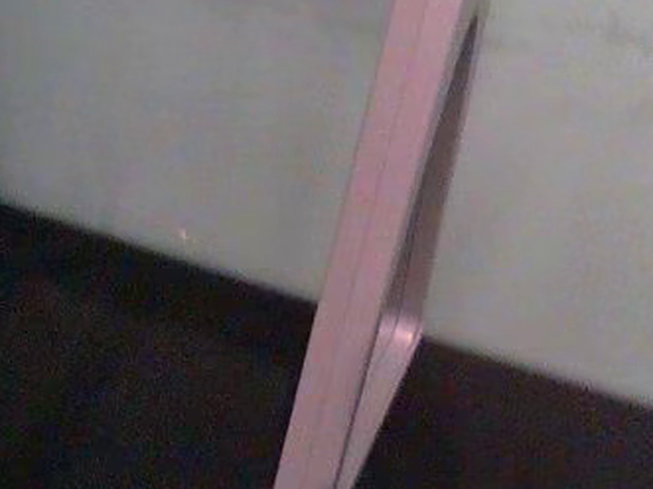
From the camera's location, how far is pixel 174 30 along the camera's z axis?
41.5 centimetres

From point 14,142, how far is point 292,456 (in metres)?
0.286

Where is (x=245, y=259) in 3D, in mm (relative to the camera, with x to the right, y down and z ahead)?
(-45, 9, 459)

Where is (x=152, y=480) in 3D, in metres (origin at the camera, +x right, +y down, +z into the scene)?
(-0.069, 0.095, 0.317)

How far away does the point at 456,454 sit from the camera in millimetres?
354

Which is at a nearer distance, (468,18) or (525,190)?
(468,18)

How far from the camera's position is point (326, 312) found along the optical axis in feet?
0.860

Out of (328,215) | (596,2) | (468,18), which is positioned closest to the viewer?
(468,18)

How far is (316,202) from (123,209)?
4.64 inches

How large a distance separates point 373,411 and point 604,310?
0.475 feet

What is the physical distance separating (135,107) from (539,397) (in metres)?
0.267

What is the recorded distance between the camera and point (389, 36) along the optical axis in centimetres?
24.0

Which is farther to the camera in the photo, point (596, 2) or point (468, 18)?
point (596, 2)

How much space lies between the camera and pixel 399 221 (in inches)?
9.84

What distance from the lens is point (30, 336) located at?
38.5 cm

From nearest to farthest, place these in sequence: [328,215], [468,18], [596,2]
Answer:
[468,18]
[596,2]
[328,215]

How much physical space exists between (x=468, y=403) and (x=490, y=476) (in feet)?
0.164

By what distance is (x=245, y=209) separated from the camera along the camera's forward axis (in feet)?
1.462

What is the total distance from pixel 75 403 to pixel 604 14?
0.291 meters

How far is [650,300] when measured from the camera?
39.2cm

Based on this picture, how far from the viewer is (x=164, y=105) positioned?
0.435 metres

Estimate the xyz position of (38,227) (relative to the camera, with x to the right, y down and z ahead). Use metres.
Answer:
(-0.161, -0.008, 0.468)
